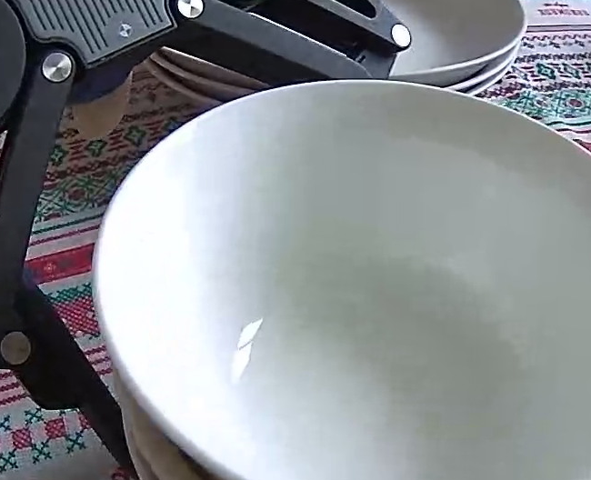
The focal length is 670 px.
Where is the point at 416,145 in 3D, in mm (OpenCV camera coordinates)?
(26, -21, 147)

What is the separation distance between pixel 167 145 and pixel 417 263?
0.202 ft

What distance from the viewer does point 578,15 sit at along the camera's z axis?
0.403 meters

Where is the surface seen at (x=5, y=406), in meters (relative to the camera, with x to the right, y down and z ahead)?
(-0.093, 0.048, 0.196)

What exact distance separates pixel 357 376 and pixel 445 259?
33 millimetres

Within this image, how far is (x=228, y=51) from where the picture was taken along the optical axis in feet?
0.579

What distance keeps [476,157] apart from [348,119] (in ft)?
0.095

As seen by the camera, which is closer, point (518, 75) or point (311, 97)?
point (311, 97)

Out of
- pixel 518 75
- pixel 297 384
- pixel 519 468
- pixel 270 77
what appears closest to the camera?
pixel 519 468

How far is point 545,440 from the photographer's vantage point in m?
0.117

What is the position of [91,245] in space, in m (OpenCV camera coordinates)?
(-0.077, 0.000, 0.247)

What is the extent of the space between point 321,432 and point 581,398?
5.1cm

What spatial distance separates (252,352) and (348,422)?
0.081 ft

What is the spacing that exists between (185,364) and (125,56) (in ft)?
0.265

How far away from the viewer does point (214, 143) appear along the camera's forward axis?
13.3 centimetres

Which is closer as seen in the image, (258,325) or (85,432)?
(258,325)

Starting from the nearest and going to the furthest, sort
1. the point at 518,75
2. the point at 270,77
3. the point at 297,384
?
the point at 297,384, the point at 270,77, the point at 518,75

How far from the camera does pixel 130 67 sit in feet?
0.544

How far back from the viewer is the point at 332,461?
125mm

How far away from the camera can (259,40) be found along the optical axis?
17.7 cm

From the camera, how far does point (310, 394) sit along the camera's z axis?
136mm

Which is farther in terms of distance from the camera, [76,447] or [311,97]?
[76,447]

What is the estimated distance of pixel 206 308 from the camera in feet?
0.432
